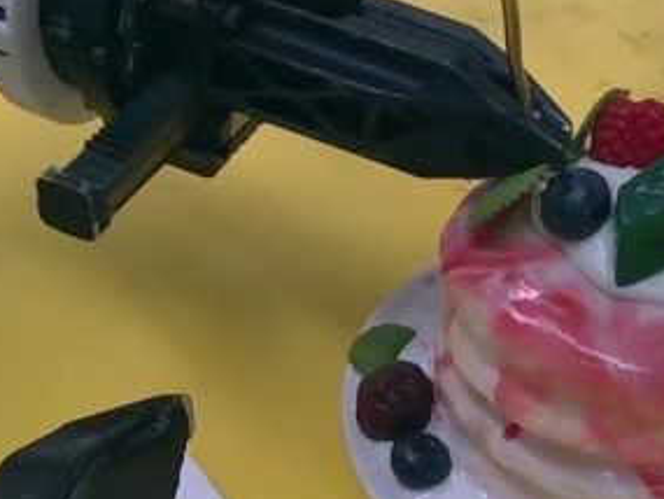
depth to the point at [537, 148] (cm) = 18.4
the point at [415, 469] range from camera (cm) = 20.5
camera depth of the point at [257, 488] (cm) = 22.1
